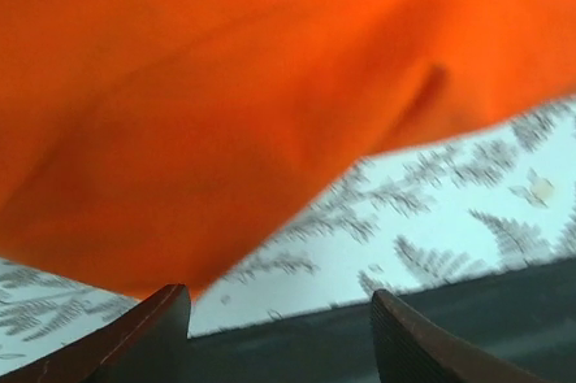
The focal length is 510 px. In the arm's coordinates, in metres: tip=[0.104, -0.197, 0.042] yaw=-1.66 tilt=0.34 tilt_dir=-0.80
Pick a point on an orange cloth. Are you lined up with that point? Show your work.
Orange cloth: pixel (112, 103)
Where the gripper would land: (258, 247)
Gap right in the picture ≈ -0.037 m
Gap up in the picture ≈ 0.054 m
Picture right, in the arm's axes = (cos(yaw), sin(yaw)) = (cos(-1.66), sin(-1.66)) = (-0.089, -0.996)
Picture up, in the arm's axes = (-sin(yaw), cos(yaw)) = (0.996, -0.089)
Move = gap right * picture right + gap up * picture up = -0.037 * (-0.089, -0.996) + 0.054 * (0.996, -0.089) = (0.057, 0.032) m
Target = tip + move = (0.104, -0.197) + (0.057, 0.032) = (0.161, -0.165) m
Distance to move = sqrt(0.057^2 + 0.032^2) = 0.065 m
Lined up (within 0.02 m)? 0.065 >= 0.02, so no
